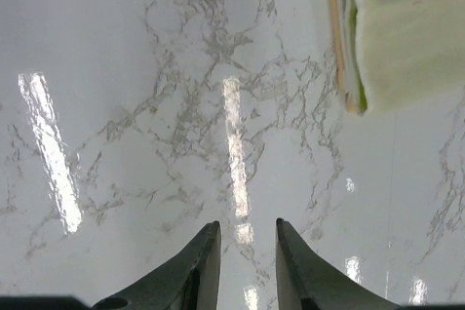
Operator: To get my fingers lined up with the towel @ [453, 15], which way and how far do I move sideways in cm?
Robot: 16.3 centimetres right
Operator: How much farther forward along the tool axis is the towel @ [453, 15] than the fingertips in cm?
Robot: ~21.1 centimetres
